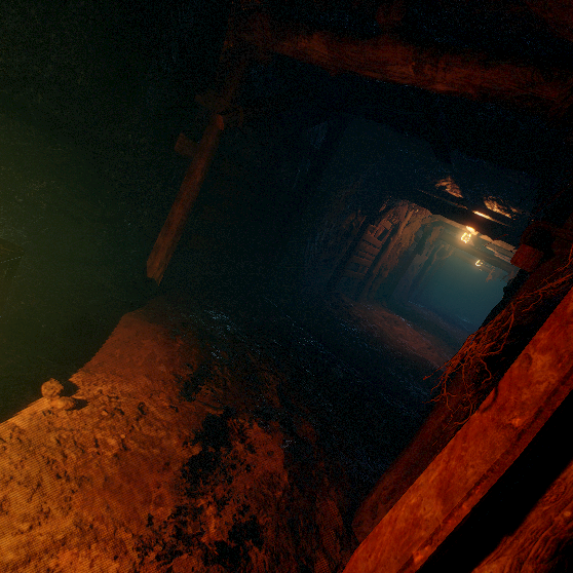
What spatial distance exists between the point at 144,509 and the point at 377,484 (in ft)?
6.35

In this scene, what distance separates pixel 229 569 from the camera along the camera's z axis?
2295 mm

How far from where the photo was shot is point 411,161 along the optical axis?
27.2ft

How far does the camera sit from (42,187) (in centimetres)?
412

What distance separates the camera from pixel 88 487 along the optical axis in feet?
7.81

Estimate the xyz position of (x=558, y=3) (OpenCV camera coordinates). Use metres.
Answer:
(1.84, -1.92, 2.12)

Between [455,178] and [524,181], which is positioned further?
[455,178]

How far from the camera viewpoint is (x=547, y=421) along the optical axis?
102 cm

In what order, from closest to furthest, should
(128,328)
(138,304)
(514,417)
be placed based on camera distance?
1. (514,417)
2. (128,328)
3. (138,304)

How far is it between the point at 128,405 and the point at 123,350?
79cm

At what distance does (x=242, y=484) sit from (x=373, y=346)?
233 inches

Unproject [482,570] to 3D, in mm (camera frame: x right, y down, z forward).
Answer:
(684, 989, 1175)

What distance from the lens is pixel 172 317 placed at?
4690mm

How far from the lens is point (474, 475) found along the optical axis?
1.13 metres

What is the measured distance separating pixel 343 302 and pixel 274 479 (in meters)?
8.51

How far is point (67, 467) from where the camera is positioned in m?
2.40

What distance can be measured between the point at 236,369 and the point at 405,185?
690 cm

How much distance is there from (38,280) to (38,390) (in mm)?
1965

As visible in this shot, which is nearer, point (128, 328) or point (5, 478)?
point (5, 478)

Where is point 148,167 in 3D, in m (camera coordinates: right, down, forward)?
(-1.95, -1.68, 4.61)

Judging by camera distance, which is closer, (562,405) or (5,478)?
(562,405)

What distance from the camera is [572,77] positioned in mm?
2032

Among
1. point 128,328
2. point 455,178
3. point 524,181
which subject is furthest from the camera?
point 455,178
